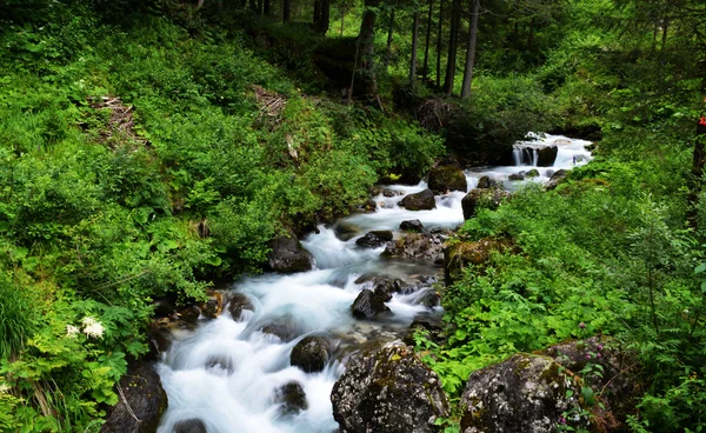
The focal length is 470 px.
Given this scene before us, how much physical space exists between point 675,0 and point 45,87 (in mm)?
10987

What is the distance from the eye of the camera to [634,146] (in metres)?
8.10

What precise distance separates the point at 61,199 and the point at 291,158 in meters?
6.55

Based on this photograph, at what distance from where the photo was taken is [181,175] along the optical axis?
906 cm

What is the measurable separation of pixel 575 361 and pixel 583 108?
21542 mm

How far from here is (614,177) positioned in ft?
36.2

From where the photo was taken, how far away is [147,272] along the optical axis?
6.40 meters

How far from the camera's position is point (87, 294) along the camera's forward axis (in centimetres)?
588

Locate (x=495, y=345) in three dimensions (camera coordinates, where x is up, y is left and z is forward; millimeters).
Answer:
(-1453, -1613, 5305)

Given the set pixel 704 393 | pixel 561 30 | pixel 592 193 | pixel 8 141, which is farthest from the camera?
pixel 561 30

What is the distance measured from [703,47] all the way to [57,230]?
9515 mm

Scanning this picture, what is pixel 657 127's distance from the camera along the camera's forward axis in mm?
7625

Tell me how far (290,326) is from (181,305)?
1.83 meters

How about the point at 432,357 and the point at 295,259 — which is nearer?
the point at 432,357

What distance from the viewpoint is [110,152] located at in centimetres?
847

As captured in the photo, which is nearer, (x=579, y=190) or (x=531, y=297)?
(x=531, y=297)

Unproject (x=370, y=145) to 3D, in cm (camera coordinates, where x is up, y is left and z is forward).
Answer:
(242, -58, 1598)

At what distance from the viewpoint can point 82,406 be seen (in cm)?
489

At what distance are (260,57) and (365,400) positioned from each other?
46.6 ft

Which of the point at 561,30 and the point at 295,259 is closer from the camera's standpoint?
the point at 295,259

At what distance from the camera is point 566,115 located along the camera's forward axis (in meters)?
23.0

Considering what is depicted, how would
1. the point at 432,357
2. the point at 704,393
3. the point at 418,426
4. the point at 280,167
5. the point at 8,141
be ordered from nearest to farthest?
the point at 704,393 → the point at 418,426 → the point at 432,357 → the point at 8,141 → the point at 280,167

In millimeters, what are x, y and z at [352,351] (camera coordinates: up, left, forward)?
(-2042, 9, 7129)
